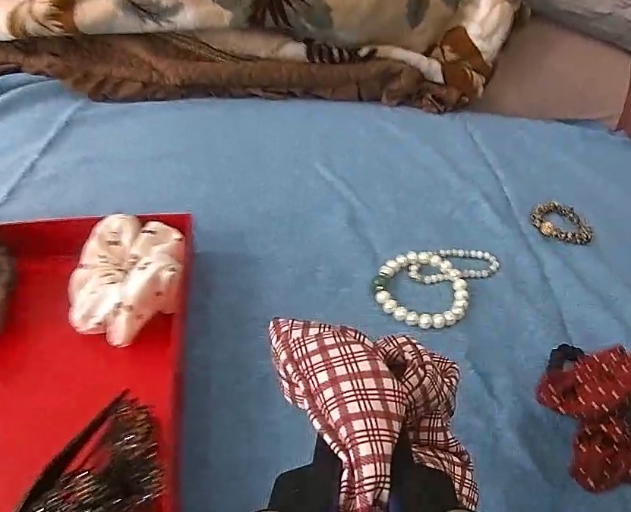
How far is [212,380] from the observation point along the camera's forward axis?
265mm

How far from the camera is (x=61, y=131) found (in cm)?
47.0

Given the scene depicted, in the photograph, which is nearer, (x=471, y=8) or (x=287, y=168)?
(x=287, y=168)

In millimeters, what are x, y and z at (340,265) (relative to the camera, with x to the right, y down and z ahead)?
(18, 7, 346)

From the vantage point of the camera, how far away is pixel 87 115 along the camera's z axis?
500 millimetres

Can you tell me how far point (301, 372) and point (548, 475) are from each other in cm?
20.2

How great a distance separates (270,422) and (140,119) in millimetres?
395

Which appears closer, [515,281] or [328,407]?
[328,407]

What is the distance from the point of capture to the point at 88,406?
23.7 centimetres

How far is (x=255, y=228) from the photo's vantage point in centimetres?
36.7

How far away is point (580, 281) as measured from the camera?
1.159 feet

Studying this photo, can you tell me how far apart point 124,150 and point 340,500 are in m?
0.445

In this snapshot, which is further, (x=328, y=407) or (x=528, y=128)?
(x=528, y=128)

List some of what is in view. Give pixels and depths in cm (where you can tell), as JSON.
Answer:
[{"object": "dark hair clip", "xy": [95, 485], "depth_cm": 16.3}, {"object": "white scrunchie", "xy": [129, 280], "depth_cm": 26.3}, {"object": "small gold-and-dark bracelet", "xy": [562, 223]}, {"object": "plaid scrunchie", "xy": [368, 401], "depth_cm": 10.1}, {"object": "blue bedsheet", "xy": [231, 166], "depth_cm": 43.1}]

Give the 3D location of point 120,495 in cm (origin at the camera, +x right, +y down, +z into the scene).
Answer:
(-8.7, 10.0, 17.0)

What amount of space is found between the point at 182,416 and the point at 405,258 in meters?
0.196

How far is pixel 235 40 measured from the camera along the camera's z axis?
50.6cm

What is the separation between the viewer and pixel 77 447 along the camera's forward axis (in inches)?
7.29
